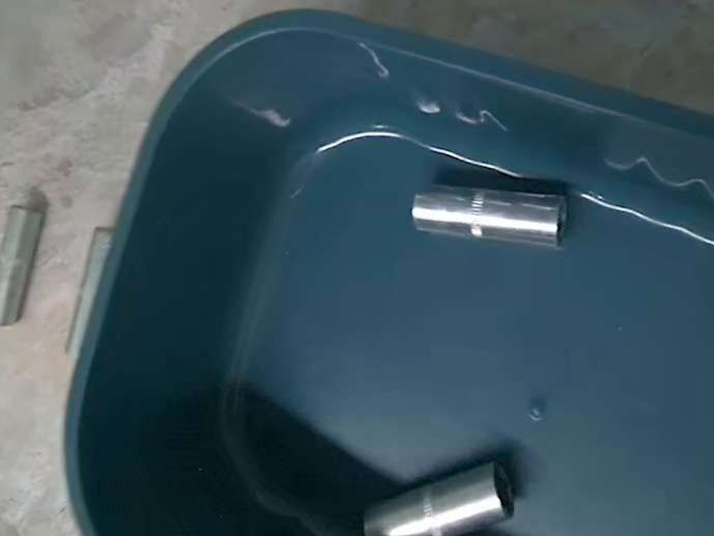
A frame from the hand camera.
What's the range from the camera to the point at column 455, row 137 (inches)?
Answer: 8.8 inches, roughly.
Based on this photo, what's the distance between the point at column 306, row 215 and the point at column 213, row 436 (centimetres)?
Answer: Roughly 8.1 centimetres.
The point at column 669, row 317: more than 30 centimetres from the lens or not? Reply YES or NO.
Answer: NO
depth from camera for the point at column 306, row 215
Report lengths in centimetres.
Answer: That's 24.4 centimetres.
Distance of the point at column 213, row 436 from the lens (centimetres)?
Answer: Approximately 25.3 centimetres.
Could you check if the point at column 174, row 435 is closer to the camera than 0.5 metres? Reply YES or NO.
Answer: YES
